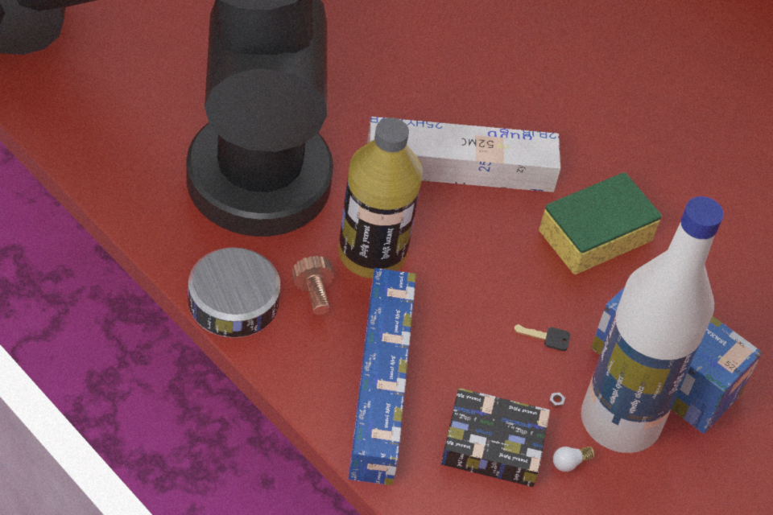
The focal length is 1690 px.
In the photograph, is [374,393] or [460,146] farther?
[460,146]

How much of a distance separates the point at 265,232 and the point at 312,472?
0.750 m

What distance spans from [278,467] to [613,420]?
0.894 m

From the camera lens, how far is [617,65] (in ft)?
6.043

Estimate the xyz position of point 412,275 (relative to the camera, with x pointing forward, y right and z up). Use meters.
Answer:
(1.577, 0.024, -0.017)

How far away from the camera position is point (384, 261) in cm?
160.7

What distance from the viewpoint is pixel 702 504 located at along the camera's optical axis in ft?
4.956

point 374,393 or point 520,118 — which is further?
point 520,118

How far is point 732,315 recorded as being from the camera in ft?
5.403

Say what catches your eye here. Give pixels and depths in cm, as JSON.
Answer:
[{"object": "bulb", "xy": [571, 457], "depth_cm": 150.2}, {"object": "bolt", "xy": [314, 280], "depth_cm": 158.6}]

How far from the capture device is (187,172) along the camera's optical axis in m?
1.650

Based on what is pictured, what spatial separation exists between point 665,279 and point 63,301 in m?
1.278

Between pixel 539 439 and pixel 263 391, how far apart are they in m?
0.253

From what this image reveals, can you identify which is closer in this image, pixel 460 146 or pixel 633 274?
pixel 633 274

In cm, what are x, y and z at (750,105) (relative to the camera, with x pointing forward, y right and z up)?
(182.7, 39.3, 16.5)

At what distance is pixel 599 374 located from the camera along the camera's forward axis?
58.74 inches

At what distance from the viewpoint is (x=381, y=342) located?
1527 mm

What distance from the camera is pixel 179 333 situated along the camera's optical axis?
2.431 meters
